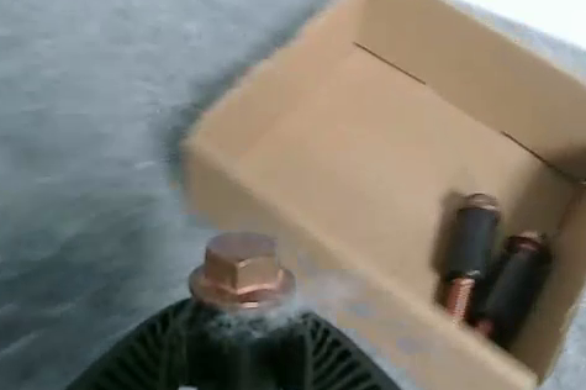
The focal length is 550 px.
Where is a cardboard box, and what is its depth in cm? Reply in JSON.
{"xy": [381, 161], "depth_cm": 28.3}
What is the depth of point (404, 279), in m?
0.250
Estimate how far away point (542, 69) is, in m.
0.266
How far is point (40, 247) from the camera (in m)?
0.234
